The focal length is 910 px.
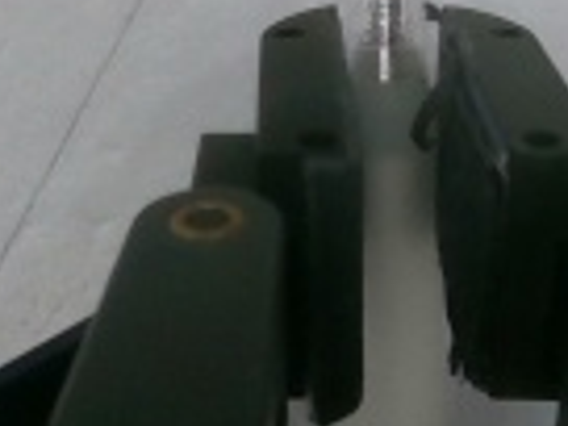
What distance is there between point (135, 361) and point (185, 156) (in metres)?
0.049

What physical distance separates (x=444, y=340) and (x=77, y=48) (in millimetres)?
57

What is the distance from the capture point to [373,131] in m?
0.098

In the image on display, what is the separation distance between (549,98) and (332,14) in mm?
29

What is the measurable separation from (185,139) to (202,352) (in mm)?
50

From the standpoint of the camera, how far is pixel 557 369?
86mm

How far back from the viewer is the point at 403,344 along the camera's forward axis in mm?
98

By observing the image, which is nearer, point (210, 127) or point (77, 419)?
point (77, 419)

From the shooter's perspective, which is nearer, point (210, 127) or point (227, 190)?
point (227, 190)

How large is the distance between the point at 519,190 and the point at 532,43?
0.093 feet

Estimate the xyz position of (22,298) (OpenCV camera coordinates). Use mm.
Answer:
(-31, 10, 112)

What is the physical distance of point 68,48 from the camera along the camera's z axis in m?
0.113

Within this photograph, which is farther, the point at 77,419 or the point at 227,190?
the point at 227,190

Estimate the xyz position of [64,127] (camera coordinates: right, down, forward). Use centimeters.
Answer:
(-2.7, -1.1, 11.3)

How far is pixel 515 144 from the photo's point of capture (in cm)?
7.9

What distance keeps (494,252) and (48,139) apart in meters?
0.059

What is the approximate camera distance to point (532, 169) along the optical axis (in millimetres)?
78

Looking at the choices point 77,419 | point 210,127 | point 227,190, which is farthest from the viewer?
point 210,127

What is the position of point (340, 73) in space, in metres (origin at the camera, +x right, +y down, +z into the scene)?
(0.006, -0.014, 0.093)

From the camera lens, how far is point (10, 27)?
113 millimetres

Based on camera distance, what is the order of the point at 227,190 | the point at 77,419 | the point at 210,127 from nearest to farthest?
the point at 77,419 < the point at 227,190 < the point at 210,127

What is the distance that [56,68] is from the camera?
0.113 m

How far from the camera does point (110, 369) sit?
64 mm
